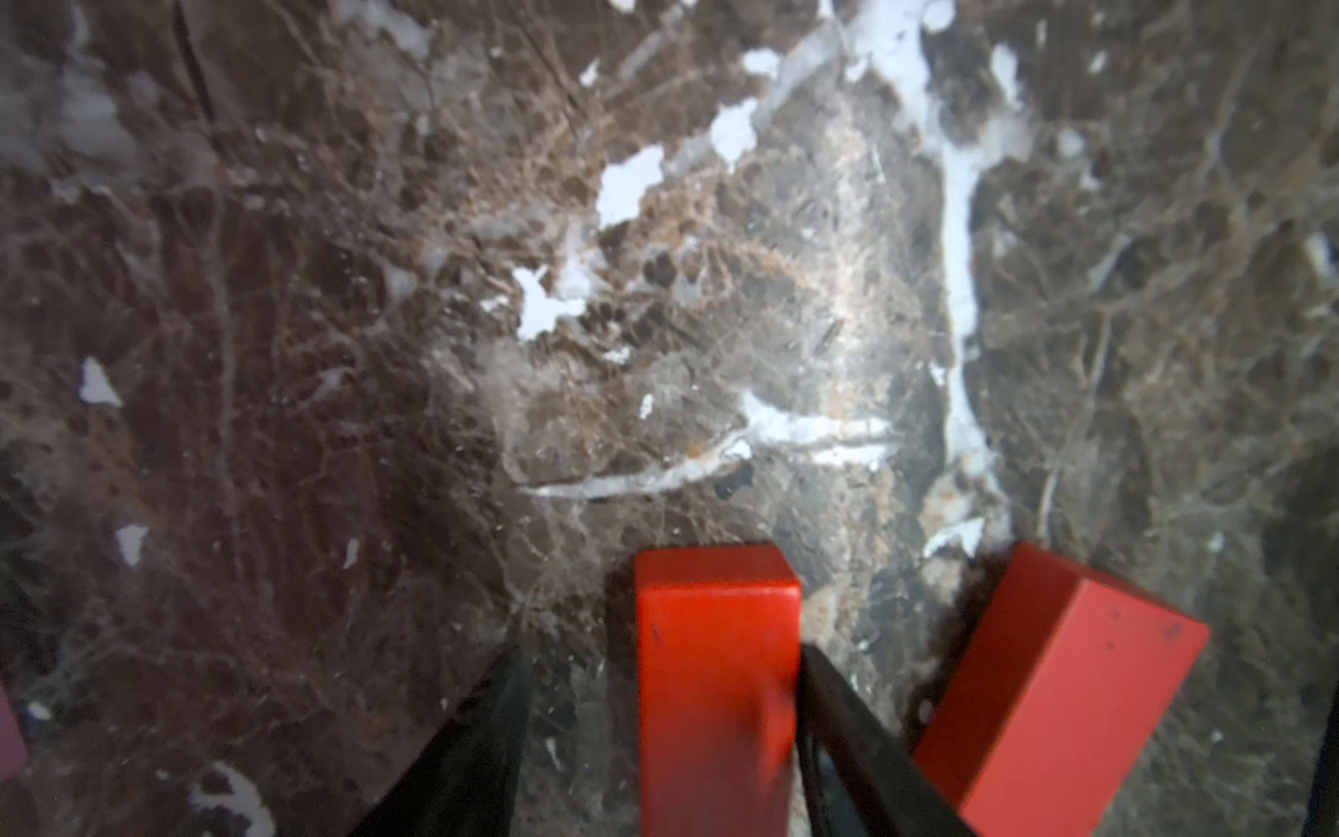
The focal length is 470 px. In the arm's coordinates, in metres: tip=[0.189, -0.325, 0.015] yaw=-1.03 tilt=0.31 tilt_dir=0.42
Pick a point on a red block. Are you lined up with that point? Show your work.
Red block: pixel (1081, 652)
Where the gripper would land: (658, 671)
Gap right in the picture ≈ 0.077 m
Gap up in the picture ≈ 0.010 m
Picture right, in the arm's axes = (cos(yaw), sin(yaw)) = (cos(-1.03), sin(-1.03)) = (0.515, -0.857)
Picture up, in the arm's axes = (-sin(yaw), cos(yaw)) = (0.857, 0.515)
Move = gap right × picture right + gap up × picture up = 0.077 × (0.515, -0.857) + 0.010 × (0.857, 0.515) = (0.048, -0.061) m
Target = tip + move = (0.189, -0.325) + (0.048, -0.061) = (0.237, -0.386) m
Length of the move = √(0.048² + (-0.061)²) = 0.078 m
Lined up (within 0.02 m)? 0.078 ≥ 0.02, so no
